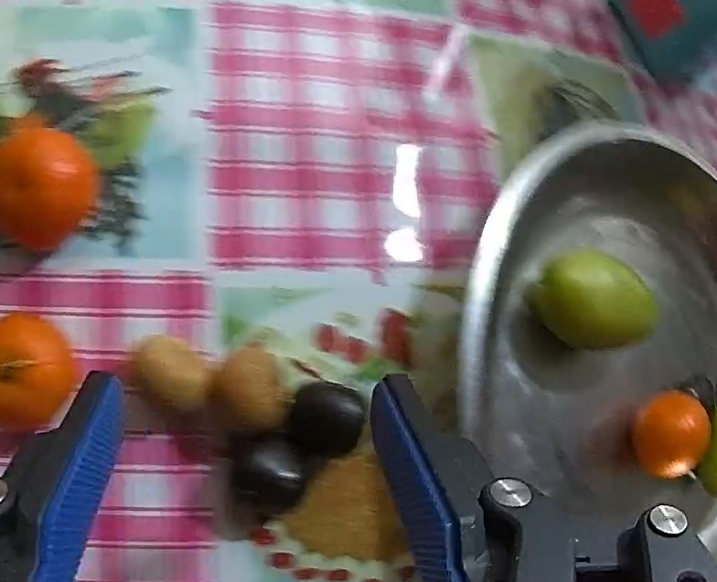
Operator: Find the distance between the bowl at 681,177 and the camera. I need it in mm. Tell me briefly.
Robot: The camera is 250 mm from the bowl at 681,177.
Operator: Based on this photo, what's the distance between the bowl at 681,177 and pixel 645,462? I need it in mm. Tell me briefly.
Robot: Best guess: 138 mm.
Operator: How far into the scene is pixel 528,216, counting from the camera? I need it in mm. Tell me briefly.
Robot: 211 mm.
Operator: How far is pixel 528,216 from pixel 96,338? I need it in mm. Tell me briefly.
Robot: About 164 mm.
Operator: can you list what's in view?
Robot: there are orange fruits, two small brown roundish items, dark round items, green fruit, a metal dish, a patterned tablecloth and a gripper with blue pads.
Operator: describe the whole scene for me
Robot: a gripper with blue-padded fingers is reaching over a table covered in a pink checked cloth with printed pictures. a few fruits and vegetable-like items are scattered on the cloth, with a small cluster between the fingers. a shiny metal dish on the right already holds some green and orange pieces.
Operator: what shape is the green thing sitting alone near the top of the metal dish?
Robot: it's a rounded oval, a bit like an egg.
